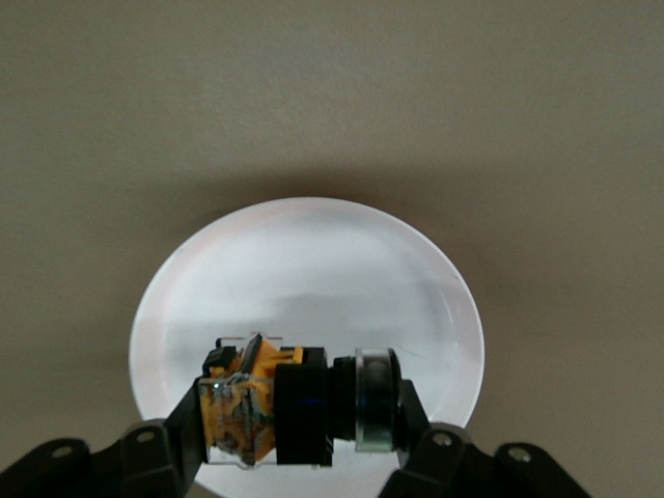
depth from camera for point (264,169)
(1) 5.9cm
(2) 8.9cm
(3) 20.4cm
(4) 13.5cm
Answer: (3) 20.4cm
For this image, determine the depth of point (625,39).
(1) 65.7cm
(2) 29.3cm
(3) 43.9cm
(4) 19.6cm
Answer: (4) 19.6cm
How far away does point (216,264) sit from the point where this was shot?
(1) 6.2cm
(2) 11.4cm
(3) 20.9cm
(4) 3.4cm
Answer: (3) 20.9cm
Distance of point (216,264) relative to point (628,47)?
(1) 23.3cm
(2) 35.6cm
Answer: (1) 23.3cm
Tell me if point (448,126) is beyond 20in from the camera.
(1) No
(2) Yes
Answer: (1) No
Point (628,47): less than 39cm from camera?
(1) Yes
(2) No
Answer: (1) Yes
